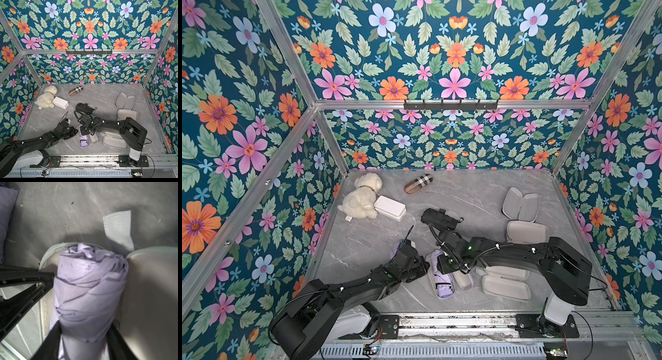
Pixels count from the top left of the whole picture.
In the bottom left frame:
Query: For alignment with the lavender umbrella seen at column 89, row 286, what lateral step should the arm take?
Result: Right by 0.6 cm
